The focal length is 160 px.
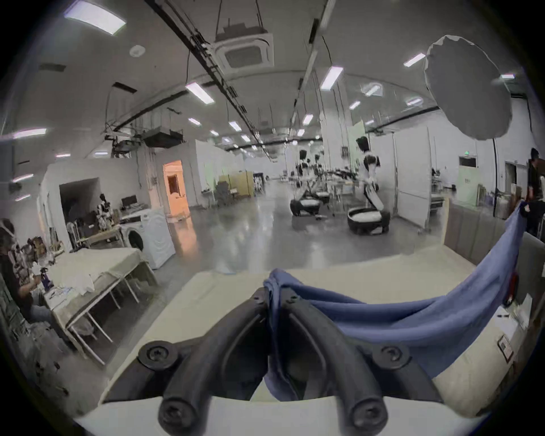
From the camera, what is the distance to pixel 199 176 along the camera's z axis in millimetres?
6238

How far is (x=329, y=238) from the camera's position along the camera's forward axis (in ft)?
8.157

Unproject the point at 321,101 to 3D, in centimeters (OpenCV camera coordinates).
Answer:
(179.6, -433.6, 475.5)

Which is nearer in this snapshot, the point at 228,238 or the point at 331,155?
the point at 228,238

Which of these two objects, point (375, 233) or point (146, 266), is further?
point (375, 233)

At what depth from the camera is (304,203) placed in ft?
12.126

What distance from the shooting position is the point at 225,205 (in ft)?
21.470

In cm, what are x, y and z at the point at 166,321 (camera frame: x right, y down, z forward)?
(-53.8, 52.1, 59.3)

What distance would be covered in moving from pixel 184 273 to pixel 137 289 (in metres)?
0.718

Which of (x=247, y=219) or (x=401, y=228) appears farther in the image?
(x=247, y=219)

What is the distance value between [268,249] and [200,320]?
1838 millimetres

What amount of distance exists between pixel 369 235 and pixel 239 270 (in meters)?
2.051

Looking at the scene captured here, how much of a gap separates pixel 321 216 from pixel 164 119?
8166mm

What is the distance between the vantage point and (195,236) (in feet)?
11.010

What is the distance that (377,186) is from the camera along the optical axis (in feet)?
7.482

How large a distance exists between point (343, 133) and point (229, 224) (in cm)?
497.4

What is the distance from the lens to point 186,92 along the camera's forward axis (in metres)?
3.028

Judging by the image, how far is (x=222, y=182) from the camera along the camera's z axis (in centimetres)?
642.2

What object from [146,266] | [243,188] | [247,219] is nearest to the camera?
[146,266]

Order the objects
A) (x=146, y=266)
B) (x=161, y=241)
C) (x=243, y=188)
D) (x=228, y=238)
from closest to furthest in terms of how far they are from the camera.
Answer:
(x=146, y=266) → (x=161, y=241) → (x=228, y=238) → (x=243, y=188)

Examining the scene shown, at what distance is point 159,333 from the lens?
1.657 ft

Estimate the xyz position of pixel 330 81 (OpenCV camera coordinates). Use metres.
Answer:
(1.491, -3.548, 2.990)

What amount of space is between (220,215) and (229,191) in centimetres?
211.0
